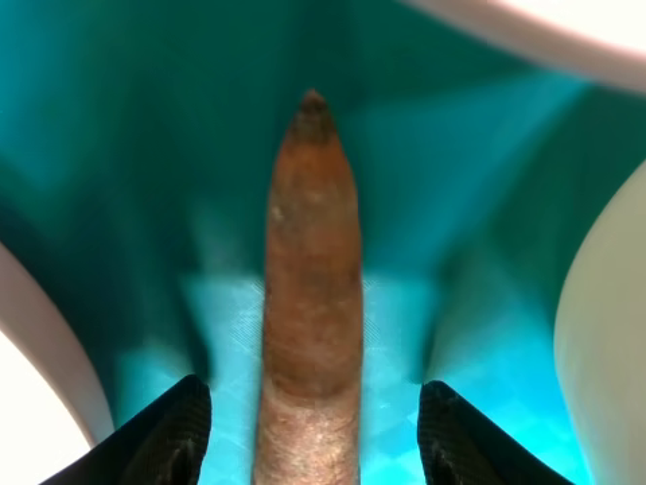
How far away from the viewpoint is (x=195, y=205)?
0.075 m

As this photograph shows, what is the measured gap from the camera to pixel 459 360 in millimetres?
95

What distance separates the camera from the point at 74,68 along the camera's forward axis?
0.214 feet

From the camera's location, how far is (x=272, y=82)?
0.064 m

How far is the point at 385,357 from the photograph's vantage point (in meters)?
0.091

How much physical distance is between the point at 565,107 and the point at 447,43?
2.4cm

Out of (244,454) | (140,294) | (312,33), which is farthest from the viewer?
(244,454)

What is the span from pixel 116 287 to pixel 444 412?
0.066 meters

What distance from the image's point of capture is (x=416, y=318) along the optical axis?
86 mm

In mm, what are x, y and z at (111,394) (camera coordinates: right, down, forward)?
(-46, 33, 94)

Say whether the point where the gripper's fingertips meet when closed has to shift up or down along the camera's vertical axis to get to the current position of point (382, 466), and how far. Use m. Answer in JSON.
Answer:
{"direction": "down", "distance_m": 0.023}

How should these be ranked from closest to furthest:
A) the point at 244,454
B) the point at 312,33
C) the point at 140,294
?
the point at 312,33 → the point at 140,294 → the point at 244,454

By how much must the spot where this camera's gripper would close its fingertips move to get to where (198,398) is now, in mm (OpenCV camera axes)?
(-23, -3, -8)

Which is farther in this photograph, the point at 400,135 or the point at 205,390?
the point at 205,390

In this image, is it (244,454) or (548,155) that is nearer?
(548,155)

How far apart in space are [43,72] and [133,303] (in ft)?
0.142

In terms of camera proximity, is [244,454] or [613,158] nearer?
[613,158]

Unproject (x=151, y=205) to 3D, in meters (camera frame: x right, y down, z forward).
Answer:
(-0.030, -0.006, 0.076)

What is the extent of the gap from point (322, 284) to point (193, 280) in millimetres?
32

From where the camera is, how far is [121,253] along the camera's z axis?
80 mm

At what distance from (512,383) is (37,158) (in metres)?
0.106

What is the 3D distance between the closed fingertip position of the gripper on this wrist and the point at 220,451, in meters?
0.032

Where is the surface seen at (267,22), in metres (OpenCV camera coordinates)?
(-0.008, -0.031, 0.061)

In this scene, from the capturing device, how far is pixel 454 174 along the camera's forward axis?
2.91 inches

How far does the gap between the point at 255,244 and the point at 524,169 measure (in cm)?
4.9

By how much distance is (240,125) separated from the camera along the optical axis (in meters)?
0.068

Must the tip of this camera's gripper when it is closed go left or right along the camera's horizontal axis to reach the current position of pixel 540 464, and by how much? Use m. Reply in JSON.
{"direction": "right", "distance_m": 0.033}
